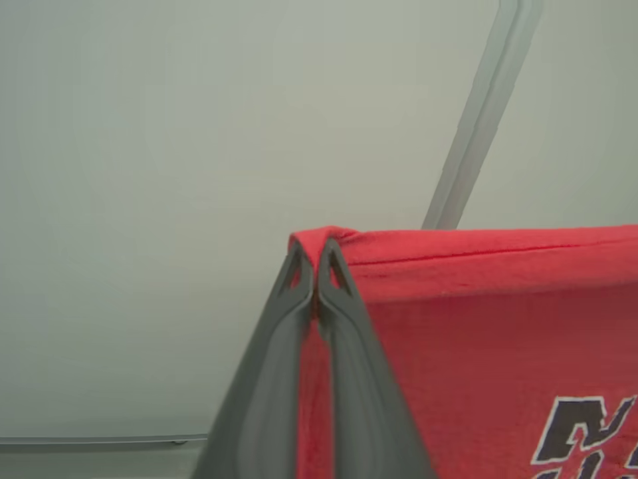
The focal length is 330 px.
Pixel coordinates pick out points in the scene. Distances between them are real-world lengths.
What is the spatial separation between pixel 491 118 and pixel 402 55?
0.598 ft

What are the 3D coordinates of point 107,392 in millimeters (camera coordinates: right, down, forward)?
(-394, 285, 581)

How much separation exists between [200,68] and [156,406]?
1.964 ft

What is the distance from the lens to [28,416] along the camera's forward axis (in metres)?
0.518

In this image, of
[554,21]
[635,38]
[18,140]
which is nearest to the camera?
[18,140]

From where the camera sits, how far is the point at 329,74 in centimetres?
42.3

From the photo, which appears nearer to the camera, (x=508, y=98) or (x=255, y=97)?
(x=255, y=97)

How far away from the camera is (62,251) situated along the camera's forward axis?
0.454 m

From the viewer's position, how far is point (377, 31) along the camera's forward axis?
0.412m

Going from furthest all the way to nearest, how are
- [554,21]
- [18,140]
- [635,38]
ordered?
[635,38] → [554,21] → [18,140]

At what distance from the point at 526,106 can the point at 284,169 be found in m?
0.393

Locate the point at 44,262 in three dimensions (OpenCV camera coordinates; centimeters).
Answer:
(-41.1, 3.5, 45.5)

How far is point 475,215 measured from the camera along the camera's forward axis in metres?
0.581

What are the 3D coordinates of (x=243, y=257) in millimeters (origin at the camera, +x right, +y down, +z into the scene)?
(-122, 28, 519)

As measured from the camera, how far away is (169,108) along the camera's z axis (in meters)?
0.400

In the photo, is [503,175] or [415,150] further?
[503,175]

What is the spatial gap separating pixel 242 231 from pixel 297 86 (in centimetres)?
22.5

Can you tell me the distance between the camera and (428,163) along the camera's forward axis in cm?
51.5

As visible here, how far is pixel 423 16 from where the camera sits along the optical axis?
0.417 m

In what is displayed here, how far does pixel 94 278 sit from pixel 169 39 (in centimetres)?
36.5

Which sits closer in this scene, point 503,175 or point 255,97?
point 255,97

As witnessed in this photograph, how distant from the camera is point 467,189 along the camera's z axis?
0.556 meters

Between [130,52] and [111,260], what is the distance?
11.59 inches
